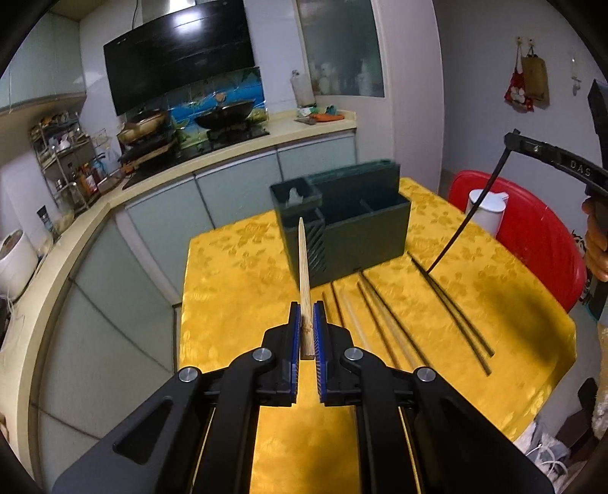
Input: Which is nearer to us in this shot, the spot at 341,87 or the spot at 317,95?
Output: The spot at 341,87.
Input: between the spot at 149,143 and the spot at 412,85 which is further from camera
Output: The spot at 149,143.
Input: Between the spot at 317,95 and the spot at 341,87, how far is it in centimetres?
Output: 30.0 centimetres.
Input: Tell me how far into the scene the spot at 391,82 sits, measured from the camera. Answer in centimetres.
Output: 62.0 centimetres.
